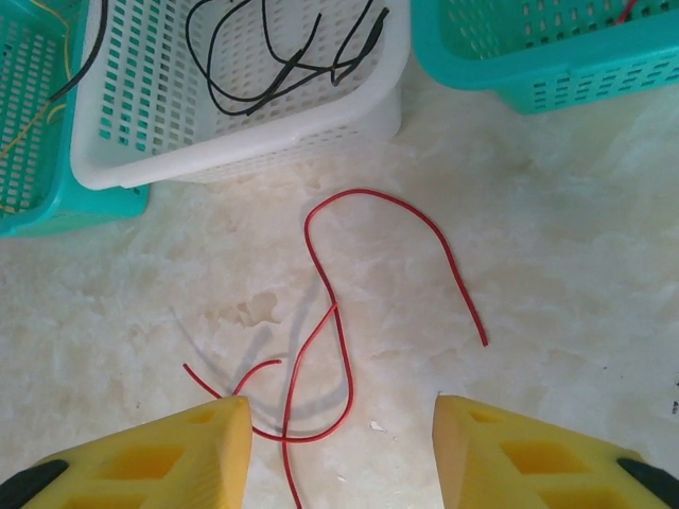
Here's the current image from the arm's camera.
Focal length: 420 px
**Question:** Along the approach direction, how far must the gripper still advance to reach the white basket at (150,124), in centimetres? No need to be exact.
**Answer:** 30cm

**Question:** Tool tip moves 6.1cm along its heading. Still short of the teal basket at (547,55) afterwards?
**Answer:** yes

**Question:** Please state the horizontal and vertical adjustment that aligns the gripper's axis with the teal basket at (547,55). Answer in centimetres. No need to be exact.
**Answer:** right: 8cm and up: 7cm

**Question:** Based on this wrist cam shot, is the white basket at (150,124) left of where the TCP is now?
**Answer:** yes

